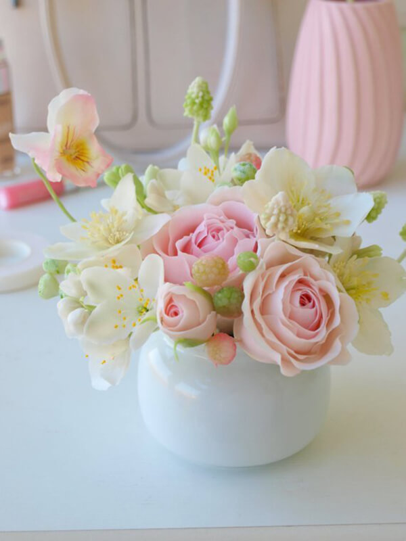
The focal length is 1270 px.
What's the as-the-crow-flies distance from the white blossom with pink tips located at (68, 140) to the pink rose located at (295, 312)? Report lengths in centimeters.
13.5 cm
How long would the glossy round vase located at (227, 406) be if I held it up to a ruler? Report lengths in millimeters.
90 mm
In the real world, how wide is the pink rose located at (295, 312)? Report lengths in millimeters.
60 mm
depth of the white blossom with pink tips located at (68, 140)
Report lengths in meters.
0.595 m
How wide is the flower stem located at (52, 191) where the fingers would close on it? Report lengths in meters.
0.002 m
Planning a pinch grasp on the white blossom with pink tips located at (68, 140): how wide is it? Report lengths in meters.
0.043 m
